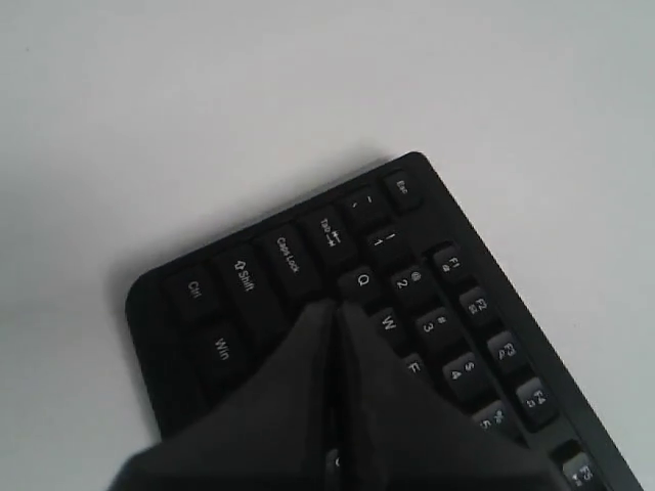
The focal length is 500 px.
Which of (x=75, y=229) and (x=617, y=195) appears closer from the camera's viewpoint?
(x=75, y=229)

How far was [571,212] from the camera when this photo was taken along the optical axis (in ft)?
0.810

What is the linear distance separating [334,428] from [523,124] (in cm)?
20.5

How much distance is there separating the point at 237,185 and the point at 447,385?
0.123 metres

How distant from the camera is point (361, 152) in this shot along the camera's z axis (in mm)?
244

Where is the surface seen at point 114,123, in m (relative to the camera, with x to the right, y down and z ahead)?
(-0.098, -0.047, 0.234)

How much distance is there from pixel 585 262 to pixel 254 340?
159 mm

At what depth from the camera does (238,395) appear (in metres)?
0.075

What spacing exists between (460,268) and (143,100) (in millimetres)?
164

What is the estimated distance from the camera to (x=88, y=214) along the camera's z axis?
0.217 metres

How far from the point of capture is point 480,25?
282mm

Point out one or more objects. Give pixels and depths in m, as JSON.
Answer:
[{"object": "keyboard", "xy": [246, 276], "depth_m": 0.195}]

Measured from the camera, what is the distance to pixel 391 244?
20.6 cm

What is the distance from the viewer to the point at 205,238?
21.9cm

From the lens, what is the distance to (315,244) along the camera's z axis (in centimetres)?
20.3

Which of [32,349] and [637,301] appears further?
[637,301]

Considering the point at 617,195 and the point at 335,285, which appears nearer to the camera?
the point at 335,285

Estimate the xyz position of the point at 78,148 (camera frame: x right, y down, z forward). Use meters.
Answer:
(-0.111, -0.034, 0.227)
